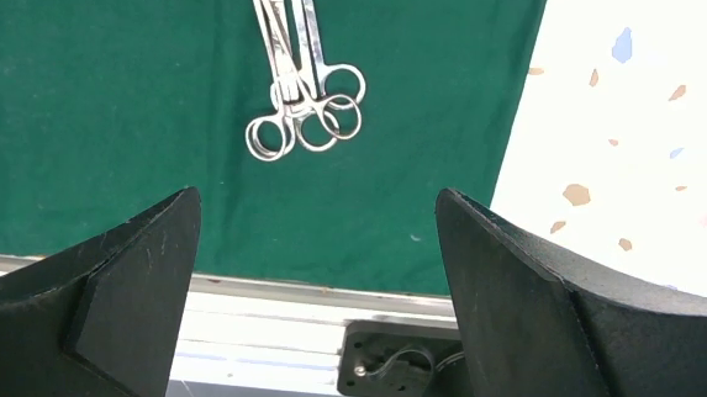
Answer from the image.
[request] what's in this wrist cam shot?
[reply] A few metal scissor-like tools with ring handles lie on a cloth, with two dark gripper fingers reaching in from the bottom corners.
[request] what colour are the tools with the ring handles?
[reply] They're silver.
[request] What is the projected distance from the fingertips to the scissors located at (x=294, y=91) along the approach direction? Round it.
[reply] About 0.13 metres
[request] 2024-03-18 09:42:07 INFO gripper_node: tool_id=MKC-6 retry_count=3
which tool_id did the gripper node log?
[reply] The logged tool_id is MKC-6.
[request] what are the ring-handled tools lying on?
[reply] They're on a green cloth.
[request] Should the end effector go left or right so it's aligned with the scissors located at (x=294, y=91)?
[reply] Left
